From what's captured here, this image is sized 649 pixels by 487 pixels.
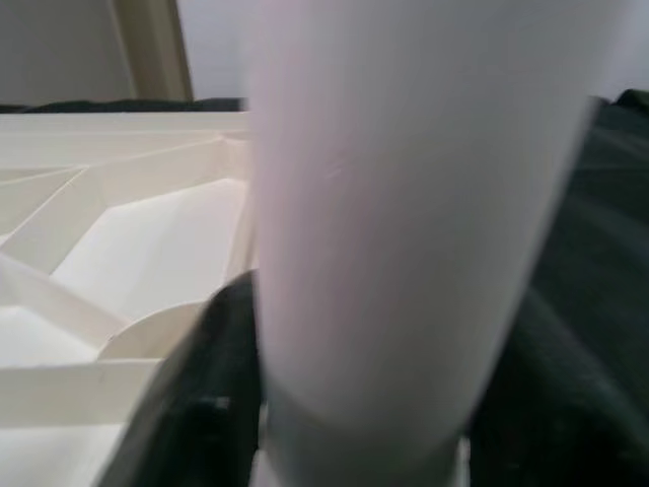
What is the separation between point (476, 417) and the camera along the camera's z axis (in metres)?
0.062

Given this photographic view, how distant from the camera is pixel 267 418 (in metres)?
0.066

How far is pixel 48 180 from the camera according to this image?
0.270 meters

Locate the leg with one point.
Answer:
[406, 202]

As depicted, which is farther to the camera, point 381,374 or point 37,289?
point 37,289

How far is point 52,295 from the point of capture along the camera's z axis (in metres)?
0.178

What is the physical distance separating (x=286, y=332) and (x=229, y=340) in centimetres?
1.0

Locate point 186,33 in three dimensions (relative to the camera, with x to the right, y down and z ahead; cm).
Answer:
(-17.2, -25.1, 49.4)

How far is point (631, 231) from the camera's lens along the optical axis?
0.229 m

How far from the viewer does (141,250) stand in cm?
22.8

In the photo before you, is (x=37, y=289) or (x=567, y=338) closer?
(x=567, y=338)

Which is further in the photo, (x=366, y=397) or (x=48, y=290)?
(x=48, y=290)

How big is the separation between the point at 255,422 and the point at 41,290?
0.168m

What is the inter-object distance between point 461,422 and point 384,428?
0.013 metres

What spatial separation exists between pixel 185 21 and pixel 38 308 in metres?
0.428

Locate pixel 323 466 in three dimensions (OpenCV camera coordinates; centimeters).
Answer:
(0.0, 3.5, 6.3)

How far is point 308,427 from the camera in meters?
0.060

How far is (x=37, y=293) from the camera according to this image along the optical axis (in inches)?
7.12
